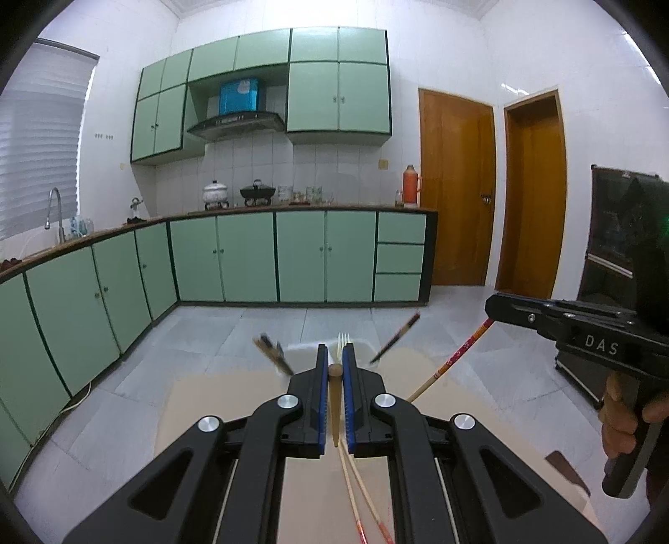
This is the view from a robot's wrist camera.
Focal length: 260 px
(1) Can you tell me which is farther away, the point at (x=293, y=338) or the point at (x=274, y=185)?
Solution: the point at (x=274, y=185)
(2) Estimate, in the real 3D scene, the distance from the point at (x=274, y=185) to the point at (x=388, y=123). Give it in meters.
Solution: about 1.13 m
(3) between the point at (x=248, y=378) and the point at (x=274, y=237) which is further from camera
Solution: the point at (x=274, y=237)
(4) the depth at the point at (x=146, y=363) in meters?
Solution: about 1.18 m
